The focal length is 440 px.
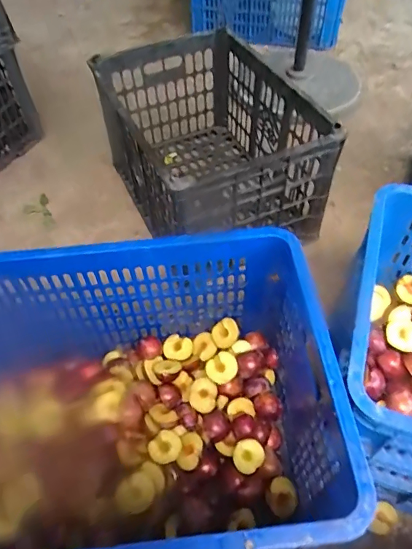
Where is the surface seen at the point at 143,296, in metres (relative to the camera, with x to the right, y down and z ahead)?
(-0.097, 0.035, 0.675)

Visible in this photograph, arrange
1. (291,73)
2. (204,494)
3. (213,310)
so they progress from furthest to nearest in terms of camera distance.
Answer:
(291,73) → (213,310) → (204,494)

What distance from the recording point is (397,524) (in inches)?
25.51

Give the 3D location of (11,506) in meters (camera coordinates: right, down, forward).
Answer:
(-0.288, 0.344, 0.651)

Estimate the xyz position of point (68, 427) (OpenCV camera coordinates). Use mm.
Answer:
(-221, 246, 703)

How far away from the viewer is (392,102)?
142.6 centimetres

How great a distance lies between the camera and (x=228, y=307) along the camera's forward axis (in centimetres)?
73.2

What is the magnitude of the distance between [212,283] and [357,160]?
1.105 m

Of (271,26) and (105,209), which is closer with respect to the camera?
(105,209)

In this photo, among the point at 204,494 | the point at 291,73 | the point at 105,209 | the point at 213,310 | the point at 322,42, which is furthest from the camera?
the point at 322,42

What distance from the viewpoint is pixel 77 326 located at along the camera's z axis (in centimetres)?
72.2

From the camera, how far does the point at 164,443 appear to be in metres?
0.668

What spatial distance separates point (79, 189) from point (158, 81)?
1.112 ft

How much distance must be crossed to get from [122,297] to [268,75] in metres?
0.658

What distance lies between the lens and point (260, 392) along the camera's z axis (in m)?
0.707

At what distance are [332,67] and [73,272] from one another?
4.596ft

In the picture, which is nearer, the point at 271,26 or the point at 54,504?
the point at 54,504

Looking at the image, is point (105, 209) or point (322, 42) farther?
point (322, 42)

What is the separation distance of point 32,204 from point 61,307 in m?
0.475

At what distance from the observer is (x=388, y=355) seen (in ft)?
2.252

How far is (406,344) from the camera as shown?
26.11 inches

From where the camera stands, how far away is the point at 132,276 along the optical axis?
0.631 meters

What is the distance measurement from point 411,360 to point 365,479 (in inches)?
12.69
